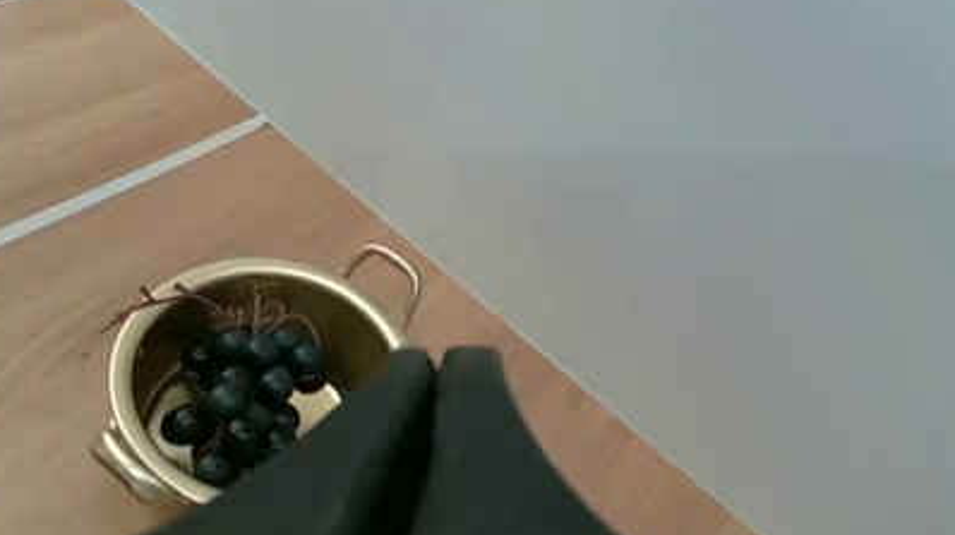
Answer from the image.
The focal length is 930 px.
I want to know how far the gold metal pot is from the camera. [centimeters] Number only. 51.1
